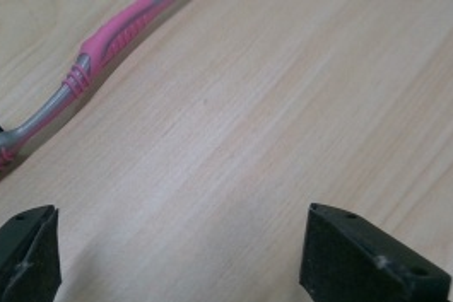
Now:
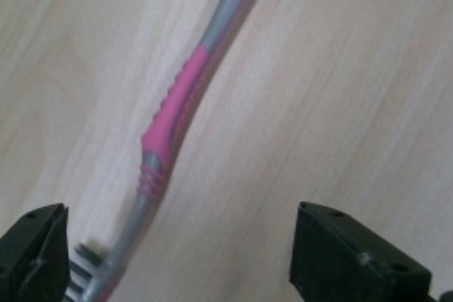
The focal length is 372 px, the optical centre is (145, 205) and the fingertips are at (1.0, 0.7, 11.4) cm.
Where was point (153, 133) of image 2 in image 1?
[92, 40]
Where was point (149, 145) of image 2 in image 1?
[86, 50]
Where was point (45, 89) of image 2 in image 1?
[15, 8]
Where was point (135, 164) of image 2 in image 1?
[70, 64]
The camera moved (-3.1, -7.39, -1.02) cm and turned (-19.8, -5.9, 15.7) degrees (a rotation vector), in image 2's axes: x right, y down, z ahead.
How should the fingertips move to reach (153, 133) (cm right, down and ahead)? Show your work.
Match in image 1: (92, 40)
Lens distortion: small
Without the rotation = (92, 40) rotated by (19.8, 5.9, -15.7) degrees = (50, -121)
Parallax in y = -121 - 133 = -254 px
Pixels from centre = -121 - 205 = -326 px
Depth = (focal length × move down - pixels from centre × move ahead) / parallax = (372 × (-7.39) - (-326) × (-1.02)) / (-254) = (-2749.08 - 332.52) / (-254) = -3081.6 / (-254) = 12.1 cm
Right of the camera = (x - centre x) × depth / focal length = (153 - 145) × 12.1 / 372 = 0.3 cm
Down from the camera = (y - centre y) × depth / focal length = (133 - 205) × 12.1 / 372 = -2.3 cm
Offset = (right, down, depth) - fingertips = (0.3, -2.3, 12.1) - (1.0, 0.7, 11.4) = (-0.7, -3.0, 0.7) cm
Between the fingers? no
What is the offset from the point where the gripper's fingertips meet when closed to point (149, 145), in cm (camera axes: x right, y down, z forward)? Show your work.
Match in image 1: (86, 50)
Lens distortion: small
Without the rotation = (86, 50) rotated by (19.8, 5.9, -15.7) degrees = (47, -104)
Parallax in y = -104 - 145 = -249 px
Pixels from centre = -104 - 205 = -309 px
Depth = (focal length × move down - pixels from centre × move ahead) / parallax = (372 × (-7.39) - (-309) × (-1.02)) / (-249) = (-2749.08 - 315.18) / (-249) = -3064.26 / (-249) = 12.3 cm
Right of the camera = (x - centre x) × depth / focal length = (149 - 145) × 12.3 / 372 = 0.1 cm
Down from the camera = (y - centre y) × depth / focal length = (145 - 205) × 12.3 / 372 = -2.0 cm
Offset = (right, down, depth) - fingertips = (0.1, -2.0, 12.3) - (1.0, 0.7, 11.4) = (-0.9, -2.7, 0.9) cm
Between the fingers? no
